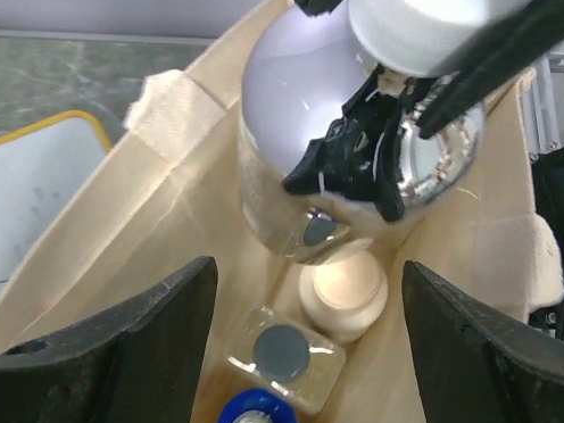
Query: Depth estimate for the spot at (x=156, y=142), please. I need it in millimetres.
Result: 200
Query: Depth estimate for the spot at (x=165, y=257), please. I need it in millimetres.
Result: 227
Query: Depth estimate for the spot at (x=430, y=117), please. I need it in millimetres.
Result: 92
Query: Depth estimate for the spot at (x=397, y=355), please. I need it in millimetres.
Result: 333
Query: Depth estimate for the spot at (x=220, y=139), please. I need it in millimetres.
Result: 216
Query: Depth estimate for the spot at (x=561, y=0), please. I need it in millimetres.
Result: 63
